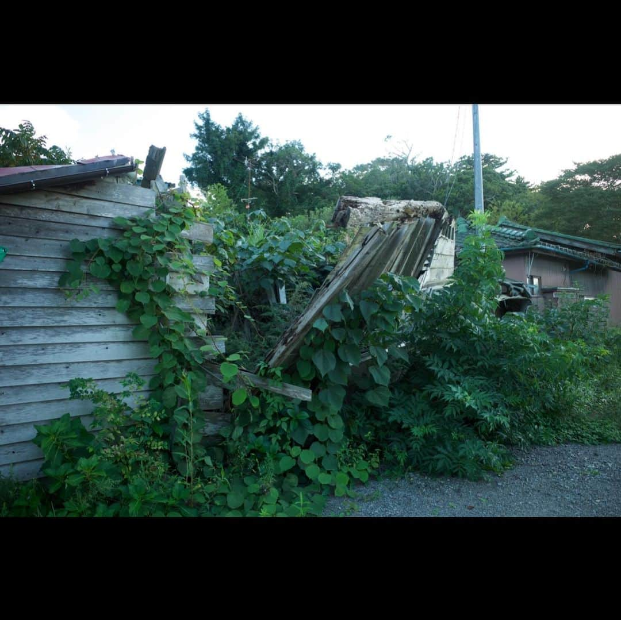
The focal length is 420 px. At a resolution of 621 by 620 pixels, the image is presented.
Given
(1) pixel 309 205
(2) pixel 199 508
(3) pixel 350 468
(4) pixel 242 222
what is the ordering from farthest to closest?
(1) pixel 309 205 > (4) pixel 242 222 > (3) pixel 350 468 > (2) pixel 199 508

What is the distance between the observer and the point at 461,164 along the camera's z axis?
50.8 ft

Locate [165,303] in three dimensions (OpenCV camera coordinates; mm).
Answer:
(-1016, -44, 2969)

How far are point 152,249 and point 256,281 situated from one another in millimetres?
1289

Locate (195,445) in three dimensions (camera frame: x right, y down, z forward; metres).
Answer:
(-0.78, 0.92, 2.87)

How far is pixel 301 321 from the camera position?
2.91 m

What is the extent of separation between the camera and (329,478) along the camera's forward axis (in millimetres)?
2820

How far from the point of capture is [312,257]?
4301mm

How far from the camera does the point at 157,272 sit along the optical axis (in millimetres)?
2949

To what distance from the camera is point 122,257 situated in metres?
2.88

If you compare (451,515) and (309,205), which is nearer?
(451,515)

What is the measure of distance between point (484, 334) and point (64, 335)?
3101 mm

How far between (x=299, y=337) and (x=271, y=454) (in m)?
0.81

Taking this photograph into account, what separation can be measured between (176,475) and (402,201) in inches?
118

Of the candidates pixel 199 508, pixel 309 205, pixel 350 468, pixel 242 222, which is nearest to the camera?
pixel 199 508

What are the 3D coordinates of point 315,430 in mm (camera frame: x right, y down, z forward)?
(38, 840, 2965)

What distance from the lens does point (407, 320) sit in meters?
3.64

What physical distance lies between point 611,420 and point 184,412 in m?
3.93

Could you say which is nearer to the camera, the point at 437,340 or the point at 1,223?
the point at 1,223

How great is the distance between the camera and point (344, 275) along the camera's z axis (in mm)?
2770

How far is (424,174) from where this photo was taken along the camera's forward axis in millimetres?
13633

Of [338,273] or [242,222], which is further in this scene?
[242,222]

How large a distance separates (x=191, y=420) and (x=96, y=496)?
2.14 ft
